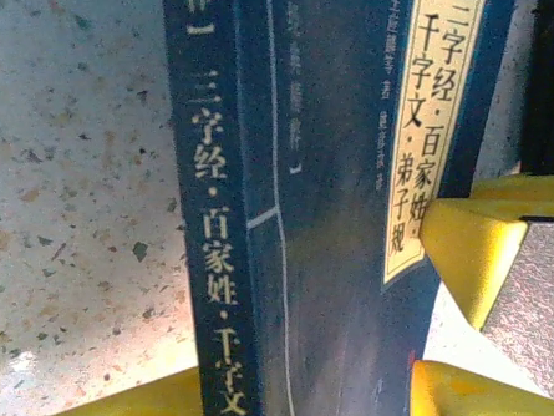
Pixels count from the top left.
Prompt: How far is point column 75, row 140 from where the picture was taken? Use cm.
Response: Estimated at 9.4 centimeters.

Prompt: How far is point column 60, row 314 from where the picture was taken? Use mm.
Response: 102 millimeters, roughly.

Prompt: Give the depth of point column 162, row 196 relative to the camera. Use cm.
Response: 10.8 centimeters from the camera.

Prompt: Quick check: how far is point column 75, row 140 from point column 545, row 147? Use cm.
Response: Roughly 18.3 centimeters.

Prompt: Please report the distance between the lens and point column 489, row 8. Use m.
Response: About 0.138 meters.

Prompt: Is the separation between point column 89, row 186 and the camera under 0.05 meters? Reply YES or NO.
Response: NO

